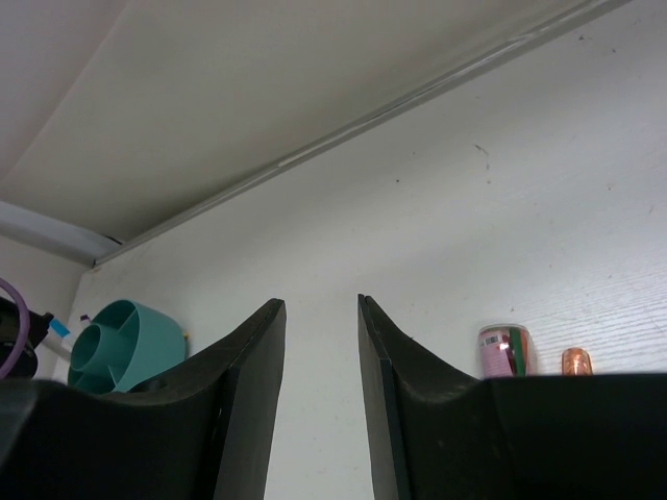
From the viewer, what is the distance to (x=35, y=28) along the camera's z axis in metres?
0.479

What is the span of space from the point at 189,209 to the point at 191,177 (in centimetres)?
7.1

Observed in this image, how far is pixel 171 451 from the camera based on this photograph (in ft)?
0.175

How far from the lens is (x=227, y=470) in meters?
0.071

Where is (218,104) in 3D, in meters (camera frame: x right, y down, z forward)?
(-0.168, -0.213, 0.588)

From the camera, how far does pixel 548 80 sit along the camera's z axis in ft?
1.586

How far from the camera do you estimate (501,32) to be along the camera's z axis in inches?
21.47

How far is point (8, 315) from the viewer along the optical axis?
0.438 metres

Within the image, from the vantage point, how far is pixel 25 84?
552mm

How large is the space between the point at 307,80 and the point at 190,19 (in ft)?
0.546

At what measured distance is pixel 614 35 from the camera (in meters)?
0.463

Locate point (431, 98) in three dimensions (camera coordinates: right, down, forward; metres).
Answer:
(0.135, -0.216, 0.573)

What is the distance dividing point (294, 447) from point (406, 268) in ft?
0.767

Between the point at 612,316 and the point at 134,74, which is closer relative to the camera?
the point at 612,316

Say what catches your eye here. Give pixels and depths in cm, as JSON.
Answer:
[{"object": "round teal cup", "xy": [120, 344], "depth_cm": 53.2}]

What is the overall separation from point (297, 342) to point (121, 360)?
234 millimetres

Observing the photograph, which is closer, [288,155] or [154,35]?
[154,35]
